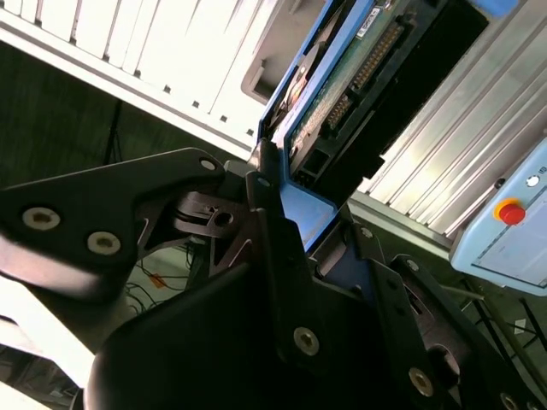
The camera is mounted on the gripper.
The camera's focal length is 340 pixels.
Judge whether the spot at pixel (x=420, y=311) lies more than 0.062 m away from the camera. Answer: yes
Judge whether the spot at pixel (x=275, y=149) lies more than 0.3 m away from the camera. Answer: no
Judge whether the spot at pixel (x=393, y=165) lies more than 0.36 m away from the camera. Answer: yes
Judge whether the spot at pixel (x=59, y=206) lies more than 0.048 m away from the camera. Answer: yes
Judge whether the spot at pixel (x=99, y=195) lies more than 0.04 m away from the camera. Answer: yes
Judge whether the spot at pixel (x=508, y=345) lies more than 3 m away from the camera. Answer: no
